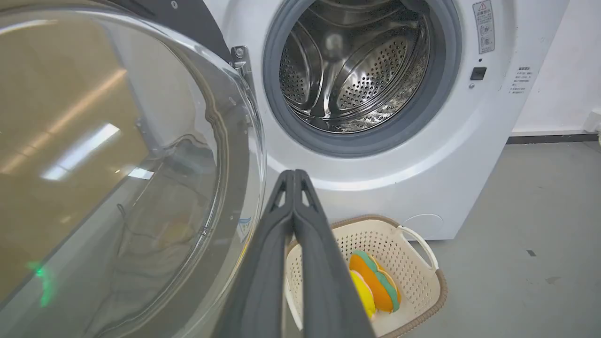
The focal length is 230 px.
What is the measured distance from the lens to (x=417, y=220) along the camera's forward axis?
58.0cm

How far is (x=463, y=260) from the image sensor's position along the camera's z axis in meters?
0.603

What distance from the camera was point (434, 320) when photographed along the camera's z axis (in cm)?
49.7

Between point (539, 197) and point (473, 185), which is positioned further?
point (539, 197)

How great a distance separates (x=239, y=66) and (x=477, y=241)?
0.776 meters

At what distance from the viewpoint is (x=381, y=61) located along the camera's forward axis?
678mm

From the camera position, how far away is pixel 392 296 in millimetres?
475

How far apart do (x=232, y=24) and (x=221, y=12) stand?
0.022m

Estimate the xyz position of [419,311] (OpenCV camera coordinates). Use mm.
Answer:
(241, 292, 441)

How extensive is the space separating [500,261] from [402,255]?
314 millimetres

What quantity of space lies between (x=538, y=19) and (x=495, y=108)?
14.4cm

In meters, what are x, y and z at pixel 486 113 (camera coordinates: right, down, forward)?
(0.347, -0.091, 0.410)

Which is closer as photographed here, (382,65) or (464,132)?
(464,132)

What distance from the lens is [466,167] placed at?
1.573 ft

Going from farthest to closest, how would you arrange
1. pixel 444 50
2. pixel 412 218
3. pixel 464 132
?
pixel 412 218, pixel 464 132, pixel 444 50

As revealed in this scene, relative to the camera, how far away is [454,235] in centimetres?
61.8

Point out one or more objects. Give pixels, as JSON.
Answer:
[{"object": "open door", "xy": [117, 165]}]

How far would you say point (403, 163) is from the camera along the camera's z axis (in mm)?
499
